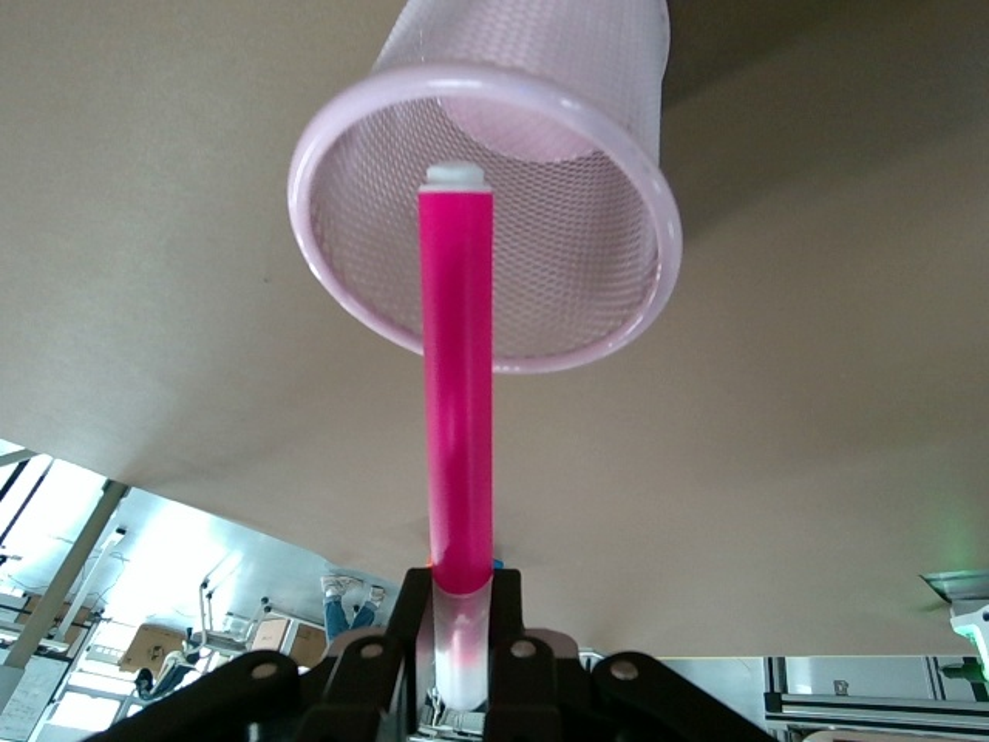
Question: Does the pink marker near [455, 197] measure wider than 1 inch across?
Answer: No.

